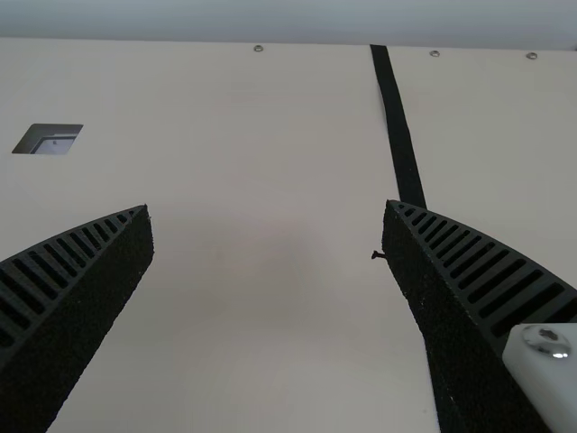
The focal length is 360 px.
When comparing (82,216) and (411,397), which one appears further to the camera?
(82,216)

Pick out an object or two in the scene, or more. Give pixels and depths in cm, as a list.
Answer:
- black strip [398, 126]: 40.6 cm

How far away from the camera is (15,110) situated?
428 millimetres

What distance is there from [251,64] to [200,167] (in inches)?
7.87

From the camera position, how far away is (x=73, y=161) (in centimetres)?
37.4

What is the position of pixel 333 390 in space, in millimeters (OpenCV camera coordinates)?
(30, 119, 242)

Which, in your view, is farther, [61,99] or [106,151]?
[61,99]

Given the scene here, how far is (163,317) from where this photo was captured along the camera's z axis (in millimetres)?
271

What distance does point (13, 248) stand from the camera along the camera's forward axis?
1.018 feet

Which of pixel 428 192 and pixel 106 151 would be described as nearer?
pixel 428 192

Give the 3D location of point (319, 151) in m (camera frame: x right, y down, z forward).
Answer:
(0.033, -0.070, 0.382)

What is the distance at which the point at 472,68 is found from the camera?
482mm

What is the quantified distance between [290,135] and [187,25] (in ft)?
0.992

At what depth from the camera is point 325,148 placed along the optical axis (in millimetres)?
384

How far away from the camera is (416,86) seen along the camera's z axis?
1.491ft

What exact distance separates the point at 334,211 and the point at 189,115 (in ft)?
0.704

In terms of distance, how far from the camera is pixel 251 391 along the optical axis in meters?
0.241

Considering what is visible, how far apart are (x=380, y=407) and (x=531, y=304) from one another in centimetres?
19.9
